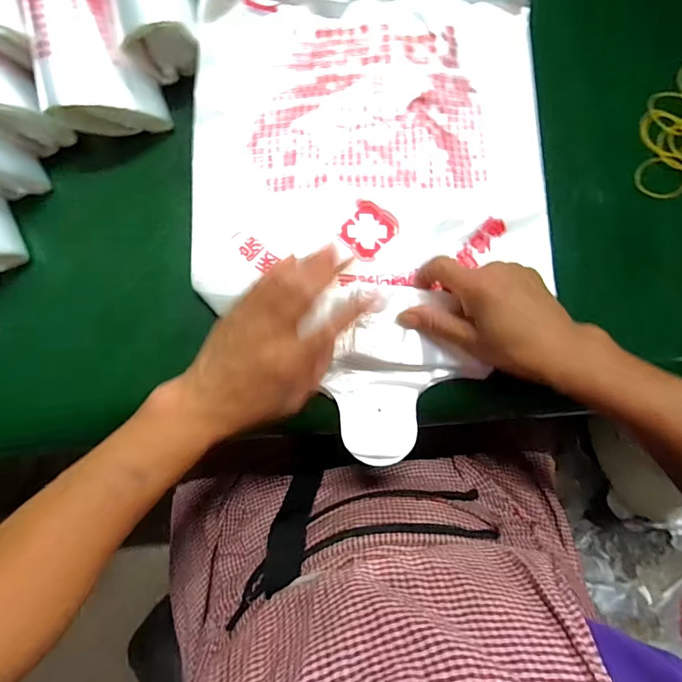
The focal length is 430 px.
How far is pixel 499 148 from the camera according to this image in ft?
1.194

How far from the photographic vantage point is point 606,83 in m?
0.718

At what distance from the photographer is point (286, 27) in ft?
1.196

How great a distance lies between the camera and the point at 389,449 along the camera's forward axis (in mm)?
328

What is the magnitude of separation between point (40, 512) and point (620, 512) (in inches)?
44.87

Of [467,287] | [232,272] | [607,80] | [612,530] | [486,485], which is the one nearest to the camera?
[467,287]

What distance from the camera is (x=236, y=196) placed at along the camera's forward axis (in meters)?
0.358

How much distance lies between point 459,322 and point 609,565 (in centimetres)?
96.8

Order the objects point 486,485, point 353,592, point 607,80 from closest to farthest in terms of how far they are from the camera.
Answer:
point 353,592
point 486,485
point 607,80

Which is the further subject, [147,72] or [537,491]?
[537,491]

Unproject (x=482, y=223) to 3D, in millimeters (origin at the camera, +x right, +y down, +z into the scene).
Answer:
(120, -102, 357)

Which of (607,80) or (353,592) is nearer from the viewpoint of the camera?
(353,592)

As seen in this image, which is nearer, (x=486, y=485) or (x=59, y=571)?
(x=59, y=571)

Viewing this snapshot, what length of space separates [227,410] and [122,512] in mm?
86

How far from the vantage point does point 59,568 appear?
0.853 feet

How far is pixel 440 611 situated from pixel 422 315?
18.0cm

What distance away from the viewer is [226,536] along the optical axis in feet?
1.464

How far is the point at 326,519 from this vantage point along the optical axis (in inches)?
14.83

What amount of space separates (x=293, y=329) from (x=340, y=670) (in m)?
0.176

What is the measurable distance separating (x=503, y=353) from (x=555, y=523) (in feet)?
0.872

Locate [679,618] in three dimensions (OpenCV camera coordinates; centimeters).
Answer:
(72.9, 58.9, 98.2)

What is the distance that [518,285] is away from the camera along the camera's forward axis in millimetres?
291

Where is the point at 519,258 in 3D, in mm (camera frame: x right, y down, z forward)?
(149, -70, 353)
